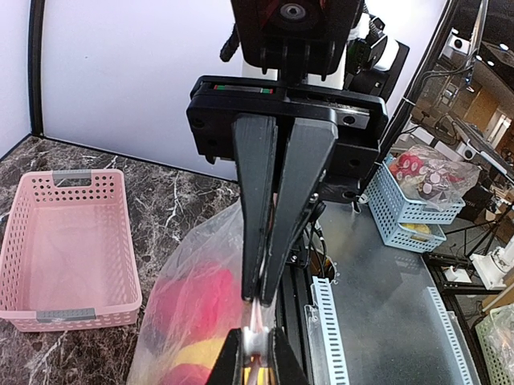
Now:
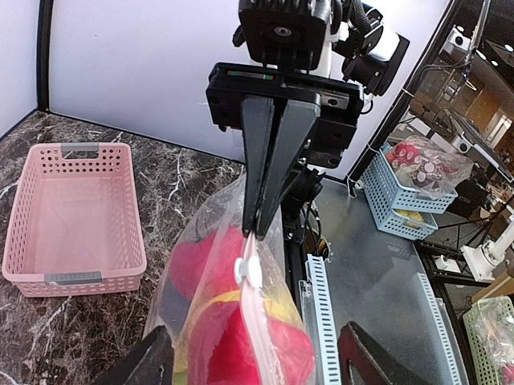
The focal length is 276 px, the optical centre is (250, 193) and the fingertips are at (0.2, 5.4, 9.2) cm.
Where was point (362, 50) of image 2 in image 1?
[367, 63]
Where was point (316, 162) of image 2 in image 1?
[327, 197]
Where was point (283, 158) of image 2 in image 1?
[294, 198]
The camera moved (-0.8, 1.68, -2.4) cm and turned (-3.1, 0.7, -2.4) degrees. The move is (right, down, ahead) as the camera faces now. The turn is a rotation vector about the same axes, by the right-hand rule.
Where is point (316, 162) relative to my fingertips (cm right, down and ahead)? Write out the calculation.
Same point in image 1: (327, 197)
Lens distortion: small
Without the rotation = (327, 197) rotated by (3.1, -0.7, 2.4) degrees = (323, 185)
Parallax in y = 185 - 162 = 23 px
Pixels from centre = 185 - 193 = -8 px
Depth = (focal length * move down - pixels from centre * move ahead) / parallax = (276 * 1.68 - (-8) * (-2.4)) / 23 = (463.68 - 19.2) / 23 = 444.48 / 23 = 19.3 cm
Right of the camera = (x - centre x) * depth / focal length = (316 - 250) * 19.3 / 276 = 4.6 cm
Down from the camera = (y - centre y) * depth / focal length = (162 - 193) * 19.3 / 276 = -2.2 cm
Offset = (right, down, depth) - fingertips = (4.6, -2.2, 19.3) - (0.2, 5.4, 9.2) = (4.4, -7.6, 10.1) cm
Would closing now pinch that exact spot? no
